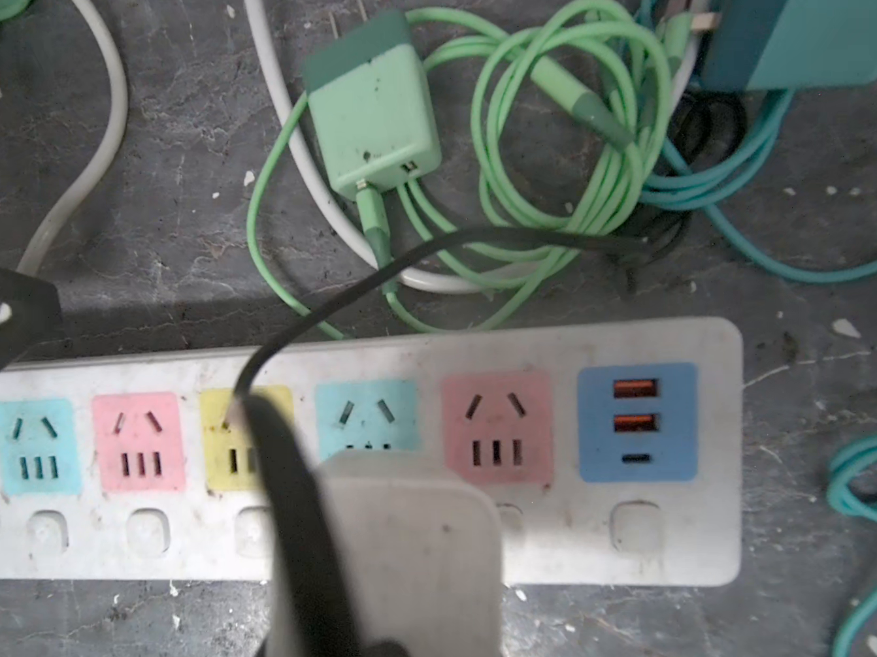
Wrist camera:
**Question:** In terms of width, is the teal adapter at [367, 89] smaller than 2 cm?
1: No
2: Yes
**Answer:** 1: No

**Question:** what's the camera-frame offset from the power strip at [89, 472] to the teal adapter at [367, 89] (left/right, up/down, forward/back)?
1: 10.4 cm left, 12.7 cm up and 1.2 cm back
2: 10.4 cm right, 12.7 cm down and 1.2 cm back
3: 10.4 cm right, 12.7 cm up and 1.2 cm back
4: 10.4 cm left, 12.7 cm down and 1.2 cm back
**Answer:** 3: 10.4 cm right, 12.7 cm up and 1.2 cm back

